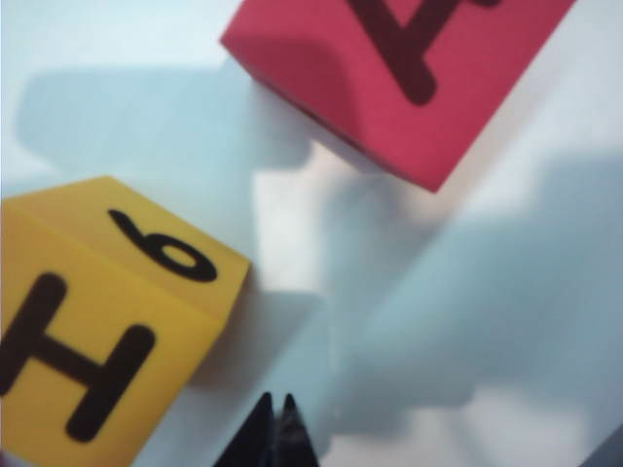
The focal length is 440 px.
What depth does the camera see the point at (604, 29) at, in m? 0.130 m.
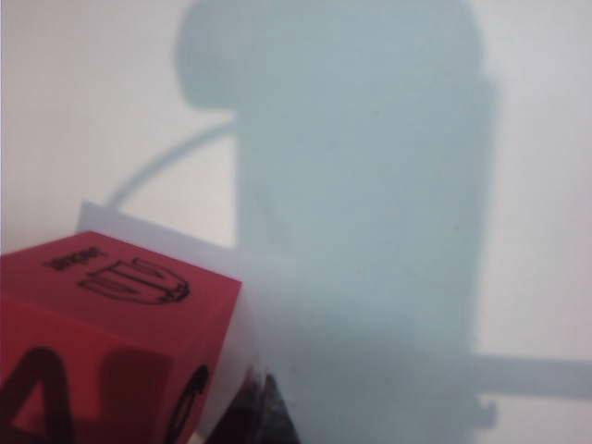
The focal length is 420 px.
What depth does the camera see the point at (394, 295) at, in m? 0.125 m.
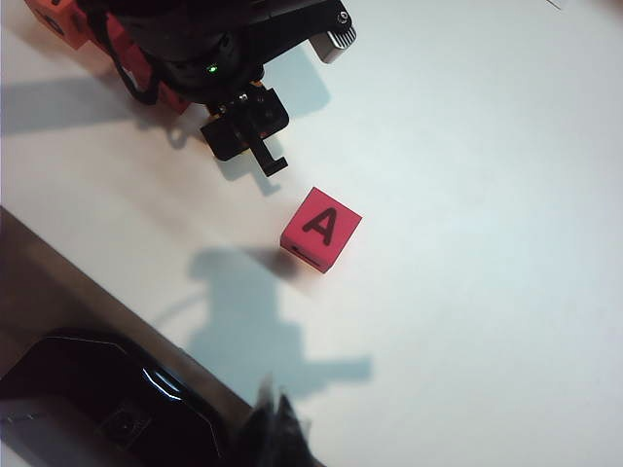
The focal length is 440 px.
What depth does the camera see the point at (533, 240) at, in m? 0.448 m.
